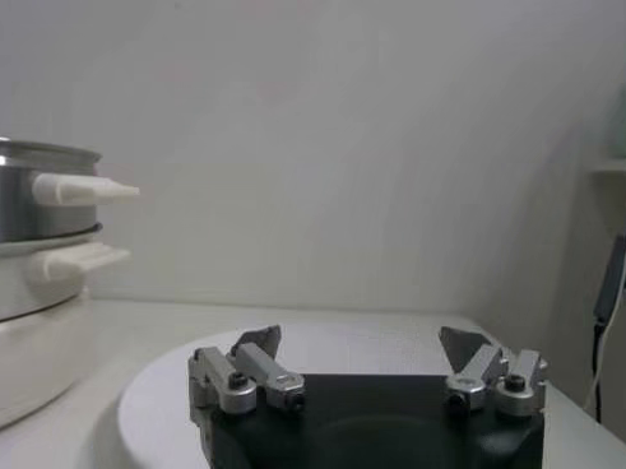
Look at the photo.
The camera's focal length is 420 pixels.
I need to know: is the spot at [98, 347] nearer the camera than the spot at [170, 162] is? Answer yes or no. Yes
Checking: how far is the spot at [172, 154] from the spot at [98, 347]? The estimated distance from the spot at [98, 347] to the spot at [172, 154] is 30.9 cm.
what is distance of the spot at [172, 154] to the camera In this image, the depth of the spot at [172, 154] is roughly 67.2 cm.
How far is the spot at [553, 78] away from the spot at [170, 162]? The distance separating the spot at [553, 78] and the spot at [170, 162] is roughly 65.9 cm.
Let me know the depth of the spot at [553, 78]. The camera sees the spot at [553, 78] at a depth of 69.0 cm.
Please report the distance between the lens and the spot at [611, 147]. The camera sees the spot at [611, 147] at a depth of 71.0 cm.
